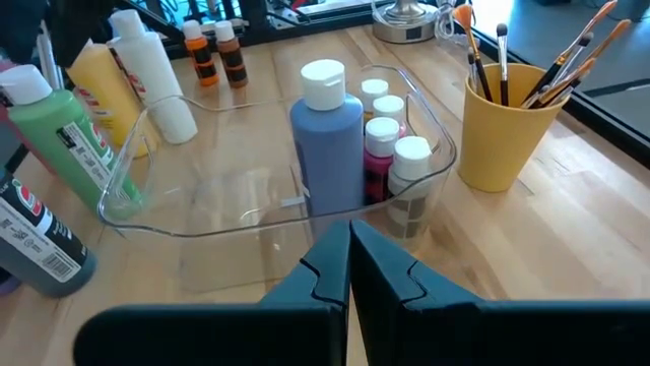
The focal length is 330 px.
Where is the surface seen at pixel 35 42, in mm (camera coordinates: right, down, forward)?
(-248, -119, 282)

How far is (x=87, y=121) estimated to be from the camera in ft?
0.994

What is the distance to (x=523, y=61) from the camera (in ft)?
1.625

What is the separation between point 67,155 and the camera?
0.292 m

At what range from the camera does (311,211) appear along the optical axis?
274 mm

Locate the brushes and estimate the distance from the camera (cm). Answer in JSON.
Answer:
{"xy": [556, 67], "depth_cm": 27.8}

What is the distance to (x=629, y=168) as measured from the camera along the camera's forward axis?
1.123 feet

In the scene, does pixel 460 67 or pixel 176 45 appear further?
pixel 176 45

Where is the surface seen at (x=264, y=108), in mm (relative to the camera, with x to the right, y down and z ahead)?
(-87, -109, 495)

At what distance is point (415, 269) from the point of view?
0.070 m

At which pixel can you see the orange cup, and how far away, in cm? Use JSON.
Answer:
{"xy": [503, 133], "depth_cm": 27.8}

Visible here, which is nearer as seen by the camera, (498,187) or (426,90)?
(498,187)

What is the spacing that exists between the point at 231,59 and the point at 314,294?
0.532 metres

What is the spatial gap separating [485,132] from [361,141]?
13.0 cm

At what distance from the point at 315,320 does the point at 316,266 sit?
0.037 meters

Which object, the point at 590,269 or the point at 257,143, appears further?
the point at 257,143

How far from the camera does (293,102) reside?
499 millimetres

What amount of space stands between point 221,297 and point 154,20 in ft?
1.855

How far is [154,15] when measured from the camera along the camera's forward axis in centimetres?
61.4
